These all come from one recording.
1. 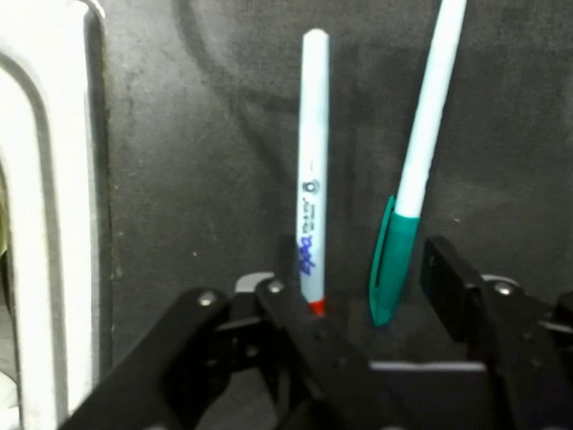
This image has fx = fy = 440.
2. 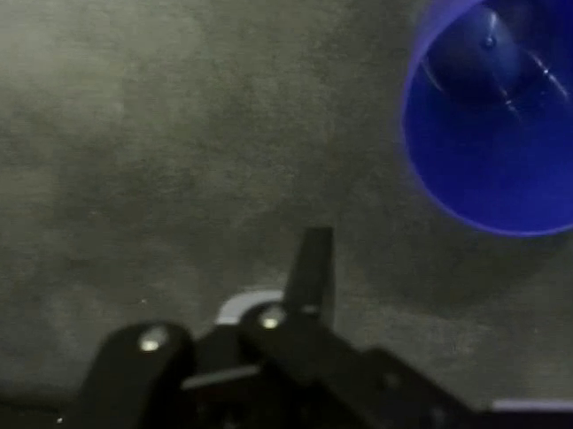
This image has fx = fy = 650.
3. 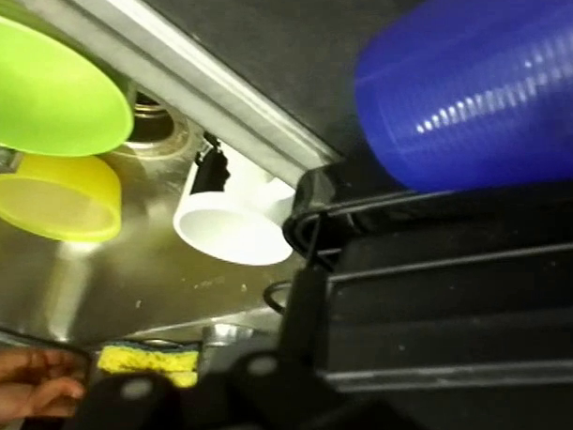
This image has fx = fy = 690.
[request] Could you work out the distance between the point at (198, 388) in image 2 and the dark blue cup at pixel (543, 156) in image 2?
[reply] 16.7 cm
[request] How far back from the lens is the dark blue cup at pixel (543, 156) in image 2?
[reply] 22.9 cm
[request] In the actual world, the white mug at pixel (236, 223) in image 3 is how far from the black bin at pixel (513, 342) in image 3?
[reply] 31.9 cm
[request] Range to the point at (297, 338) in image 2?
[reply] 11.0 cm
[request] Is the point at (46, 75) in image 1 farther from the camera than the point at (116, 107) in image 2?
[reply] no
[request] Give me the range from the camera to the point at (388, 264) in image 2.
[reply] 31.9 cm
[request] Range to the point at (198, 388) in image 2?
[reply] 11.2 cm
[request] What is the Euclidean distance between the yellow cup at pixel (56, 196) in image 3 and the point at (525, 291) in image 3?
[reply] 51.8 cm
